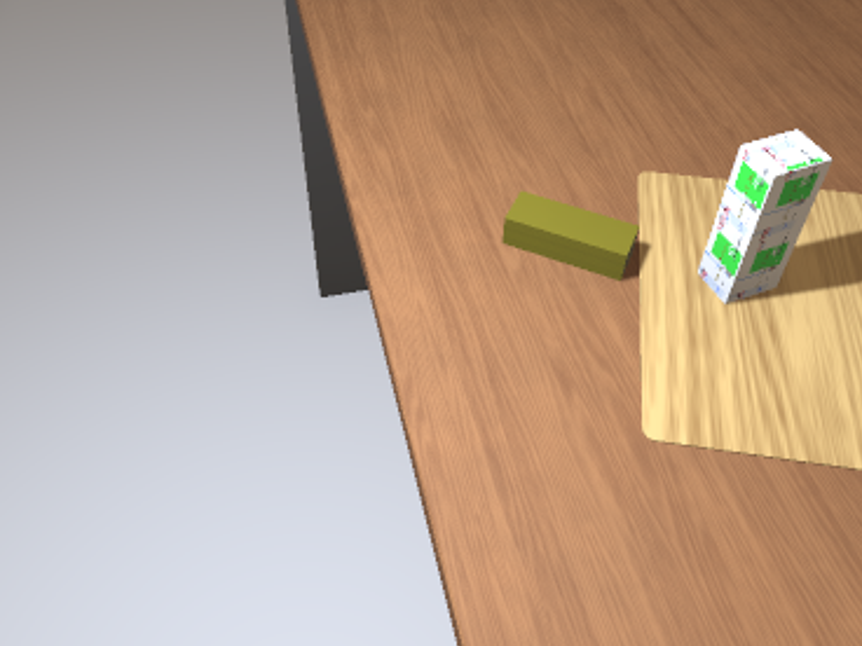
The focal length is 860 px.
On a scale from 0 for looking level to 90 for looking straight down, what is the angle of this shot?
49 deg

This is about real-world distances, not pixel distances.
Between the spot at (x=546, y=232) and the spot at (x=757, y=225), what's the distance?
17.0cm

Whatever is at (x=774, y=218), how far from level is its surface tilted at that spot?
90 deg

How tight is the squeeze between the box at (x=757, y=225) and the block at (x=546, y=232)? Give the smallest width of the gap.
5.7cm

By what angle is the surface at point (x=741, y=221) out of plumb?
0 deg

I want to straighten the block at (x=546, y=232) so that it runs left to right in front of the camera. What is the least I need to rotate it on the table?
25 deg

